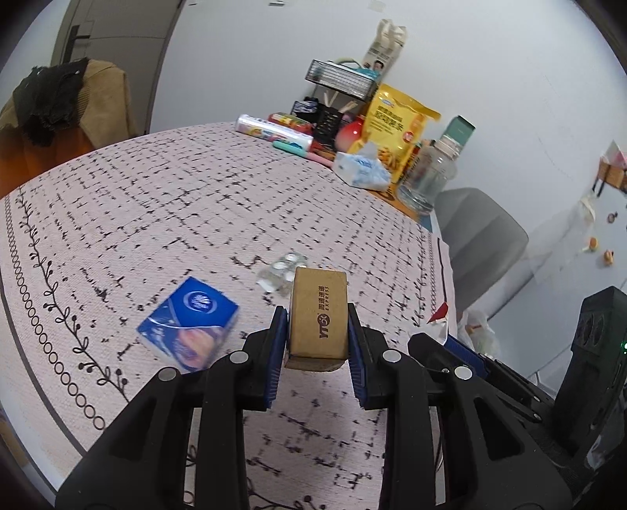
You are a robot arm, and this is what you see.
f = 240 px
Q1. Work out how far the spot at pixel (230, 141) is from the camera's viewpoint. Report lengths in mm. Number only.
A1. 492

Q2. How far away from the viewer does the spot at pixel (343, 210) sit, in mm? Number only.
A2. 433

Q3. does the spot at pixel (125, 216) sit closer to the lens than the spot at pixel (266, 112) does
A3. yes

